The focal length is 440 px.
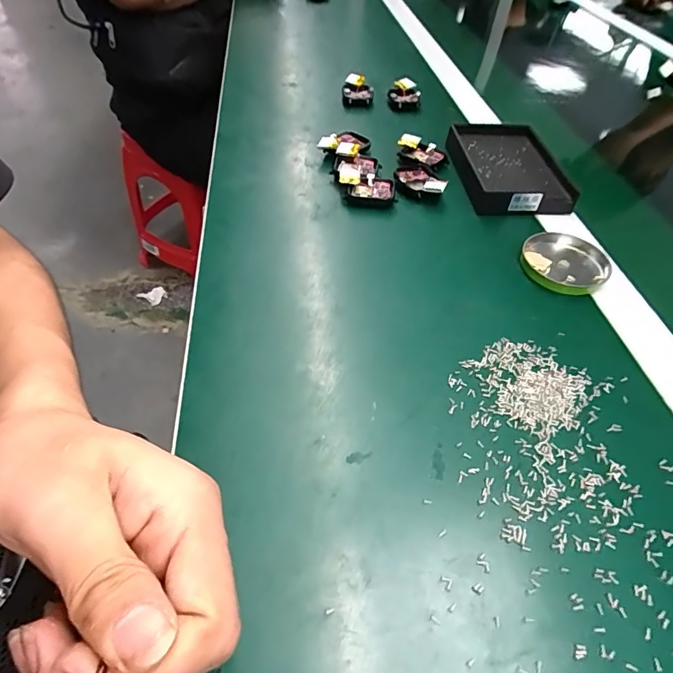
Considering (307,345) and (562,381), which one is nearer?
(562,381)

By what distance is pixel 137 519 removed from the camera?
0.137 metres

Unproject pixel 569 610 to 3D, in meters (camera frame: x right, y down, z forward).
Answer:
(0.105, 0.124, 0.198)

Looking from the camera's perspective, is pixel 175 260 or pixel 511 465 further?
pixel 175 260

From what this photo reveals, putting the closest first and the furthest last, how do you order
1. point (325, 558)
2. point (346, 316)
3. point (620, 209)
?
point (325, 558)
point (346, 316)
point (620, 209)

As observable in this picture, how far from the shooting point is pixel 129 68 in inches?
31.36

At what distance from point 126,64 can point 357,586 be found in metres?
0.932

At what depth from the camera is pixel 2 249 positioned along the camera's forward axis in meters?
0.292

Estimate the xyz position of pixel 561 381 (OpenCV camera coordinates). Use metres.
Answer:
(0.142, 0.029, 0.278)

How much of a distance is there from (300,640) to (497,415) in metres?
0.156

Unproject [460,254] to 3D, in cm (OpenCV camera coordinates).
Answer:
(10.6, -7.0, 37.5)

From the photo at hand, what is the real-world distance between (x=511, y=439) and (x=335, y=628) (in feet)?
0.445

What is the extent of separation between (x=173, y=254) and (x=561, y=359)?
1.176m

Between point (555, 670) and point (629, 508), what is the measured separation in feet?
0.297

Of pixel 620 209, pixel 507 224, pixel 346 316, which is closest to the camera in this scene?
pixel 507 224

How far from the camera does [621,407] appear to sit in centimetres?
27.0

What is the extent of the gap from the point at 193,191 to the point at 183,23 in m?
0.330

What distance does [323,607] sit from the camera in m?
0.196

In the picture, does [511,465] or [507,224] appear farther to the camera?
[507,224]

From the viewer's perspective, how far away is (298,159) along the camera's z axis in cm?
44.8

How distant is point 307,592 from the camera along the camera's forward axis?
200 millimetres

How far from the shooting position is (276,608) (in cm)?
19.5

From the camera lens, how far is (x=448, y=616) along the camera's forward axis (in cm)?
19.6
